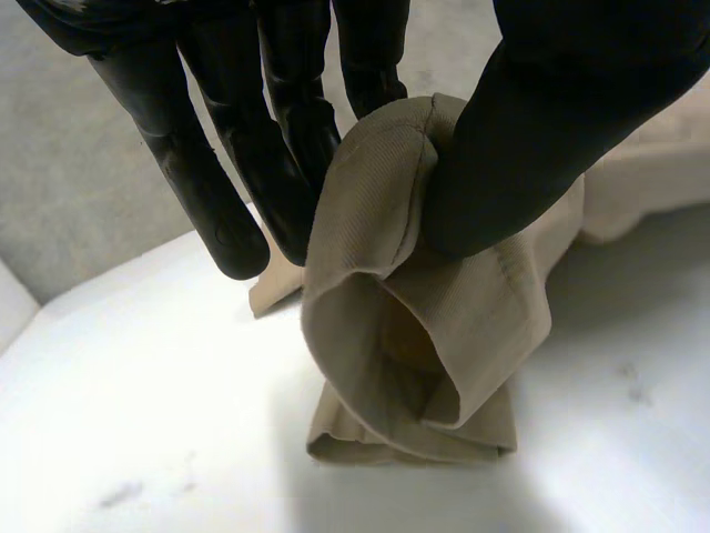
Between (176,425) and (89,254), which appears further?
(89,254)

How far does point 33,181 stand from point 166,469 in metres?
0.631

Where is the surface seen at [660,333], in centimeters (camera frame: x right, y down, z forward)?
(14.8, 3.1, 21.0)

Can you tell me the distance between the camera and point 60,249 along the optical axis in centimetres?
72.3

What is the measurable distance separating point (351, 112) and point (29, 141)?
1.674ft

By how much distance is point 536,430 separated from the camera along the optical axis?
19.0 centimetres

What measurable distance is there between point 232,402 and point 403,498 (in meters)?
0.146

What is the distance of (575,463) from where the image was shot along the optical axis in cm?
17.1

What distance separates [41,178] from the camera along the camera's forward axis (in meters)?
0.679

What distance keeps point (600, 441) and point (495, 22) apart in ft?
2.708

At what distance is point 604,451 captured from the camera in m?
0.171

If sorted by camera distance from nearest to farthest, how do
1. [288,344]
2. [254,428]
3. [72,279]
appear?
[254,428], [288,344], [72,279]

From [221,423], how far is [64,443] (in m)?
0.143

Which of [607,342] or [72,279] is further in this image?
[72,279]

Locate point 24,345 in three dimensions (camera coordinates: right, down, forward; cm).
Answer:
(-43.9, 10.0, 57.1)

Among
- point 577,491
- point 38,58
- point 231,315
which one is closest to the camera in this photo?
point 577,491

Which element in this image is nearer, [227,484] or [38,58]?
[227,484]

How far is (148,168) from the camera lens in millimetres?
716

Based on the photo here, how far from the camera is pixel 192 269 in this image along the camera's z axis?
571mm

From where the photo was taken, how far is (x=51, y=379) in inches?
17.20

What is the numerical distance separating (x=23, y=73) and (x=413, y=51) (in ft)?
1.998

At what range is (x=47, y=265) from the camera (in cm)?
72.6

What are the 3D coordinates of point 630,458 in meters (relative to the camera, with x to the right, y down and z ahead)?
(0.105, 0.072, 0.165)
